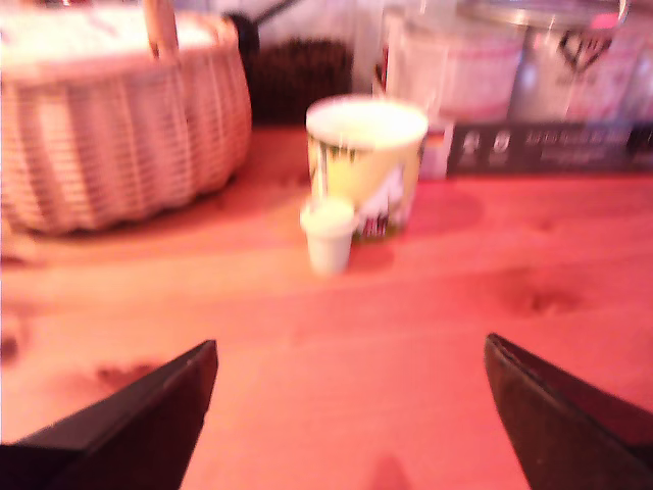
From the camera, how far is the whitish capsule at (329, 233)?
~10.8 inches.

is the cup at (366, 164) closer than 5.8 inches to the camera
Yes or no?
No.

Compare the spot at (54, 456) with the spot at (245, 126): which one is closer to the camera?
The spot at (54, 456).

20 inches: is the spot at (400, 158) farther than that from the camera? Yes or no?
No.

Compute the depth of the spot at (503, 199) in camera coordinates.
~15.1 inches.

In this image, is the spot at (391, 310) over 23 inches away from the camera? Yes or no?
No.

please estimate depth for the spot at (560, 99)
~15.1 inches.

